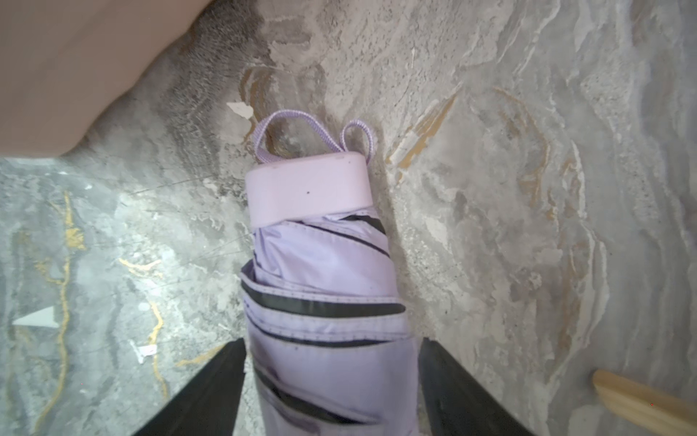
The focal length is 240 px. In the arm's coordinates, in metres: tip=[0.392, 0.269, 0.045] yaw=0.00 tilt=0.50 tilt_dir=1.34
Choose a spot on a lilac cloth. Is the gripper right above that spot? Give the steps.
Lilac cloth: pixel (324, 287)
Going straight down, the gripper lands at: (329, 321)
Error right in the picture ≈ -0.005 m
Error up in the picture ≈ 0.024 m
Picture right, in the arm's axes = (cos(yaw), sin(yaw)) = (cos(0.00), sin(0.00)) = (1.000, 0.000)
Picture up, in the arm's axes = (-sin(yaw), cos(yaw)) = (0.000, 1.000)
Move = error right · picture right + error up · picture up = -0.005 · (1.000, 0.000) + 0.024 · (0.000, 1.000) = (-0.005, 0.024) m
Goal = tip + move = (0.392, 0.269) + (-0.005, 0.024) = (0.387, 0.293) m
Length of the move = √((-0.005)² + 0.024²) = 0.025 m
Lined up (within 0.02 m)? 0.025 ≥ 0.02, so no
